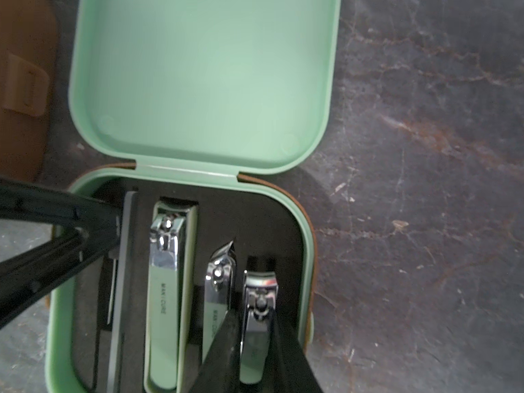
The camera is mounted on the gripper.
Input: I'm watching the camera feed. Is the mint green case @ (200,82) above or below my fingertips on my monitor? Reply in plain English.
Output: In the image, the mint green case @ (200,82) is above the fingertips.
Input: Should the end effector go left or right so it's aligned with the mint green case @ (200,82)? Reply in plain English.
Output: To bring the tool in line with the mint green case @ (200,82), nudge it left.
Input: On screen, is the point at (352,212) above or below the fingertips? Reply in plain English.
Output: In the picture, the point at (352,212) is above the fingertips.
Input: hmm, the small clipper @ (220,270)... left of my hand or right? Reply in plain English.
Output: The lateral correction needed for the small clipper @ (220,270) is to the left.
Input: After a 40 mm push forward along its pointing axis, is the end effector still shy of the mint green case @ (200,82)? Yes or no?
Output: yes
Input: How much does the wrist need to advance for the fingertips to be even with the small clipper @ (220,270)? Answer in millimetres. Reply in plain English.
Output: Moving straight along its axis, the tool tip reaches the level of the small clipper @ (220,270) after 11 mm.
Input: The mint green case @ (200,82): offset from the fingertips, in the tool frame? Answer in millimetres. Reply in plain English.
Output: Using the gripper's own axes, the move from the fingertips to the mint green case @ (200,82) is 28 mm to the left, 85 mm up and 58 mm forward.
